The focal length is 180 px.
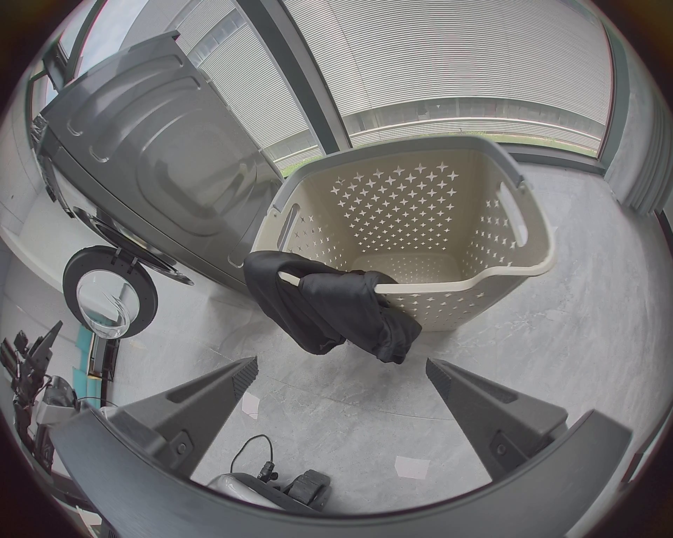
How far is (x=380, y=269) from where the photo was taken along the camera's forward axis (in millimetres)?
552

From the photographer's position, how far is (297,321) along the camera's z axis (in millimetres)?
256

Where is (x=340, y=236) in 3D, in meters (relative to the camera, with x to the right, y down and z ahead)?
(0.013, -0.086, 0.490)

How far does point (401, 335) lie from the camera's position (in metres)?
0.241

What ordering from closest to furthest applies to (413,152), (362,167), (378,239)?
(413,152) → (362,167) → (378,239)

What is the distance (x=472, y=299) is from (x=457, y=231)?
0.268 meters

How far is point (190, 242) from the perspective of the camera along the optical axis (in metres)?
0.305

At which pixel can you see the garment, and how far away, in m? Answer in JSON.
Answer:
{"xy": [330, 309], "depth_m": 0.223}

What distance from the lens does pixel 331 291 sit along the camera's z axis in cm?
20.9

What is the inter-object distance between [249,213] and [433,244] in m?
0.509

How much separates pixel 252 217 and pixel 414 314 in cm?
44.6

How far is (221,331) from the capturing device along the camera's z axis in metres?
0.699

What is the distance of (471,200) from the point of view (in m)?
0.289

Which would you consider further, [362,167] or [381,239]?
[381,239]

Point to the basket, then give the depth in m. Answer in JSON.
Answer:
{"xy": [484, 273], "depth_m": 0.132}

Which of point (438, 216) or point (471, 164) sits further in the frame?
point (438, 216)

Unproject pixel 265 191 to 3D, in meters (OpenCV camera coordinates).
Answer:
(-0.207, -0.229, 0.490)

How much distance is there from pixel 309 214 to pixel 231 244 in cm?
20.4

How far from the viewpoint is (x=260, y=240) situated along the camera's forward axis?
271mm
